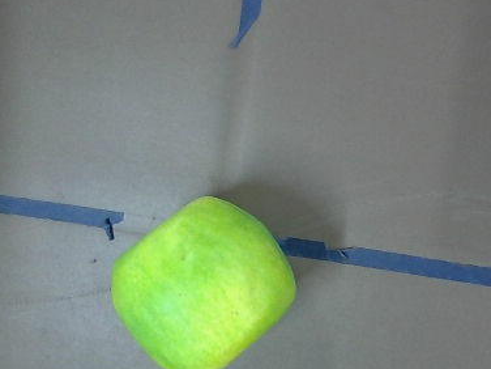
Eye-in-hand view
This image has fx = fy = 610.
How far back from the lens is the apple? 260 mm
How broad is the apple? 76 mm
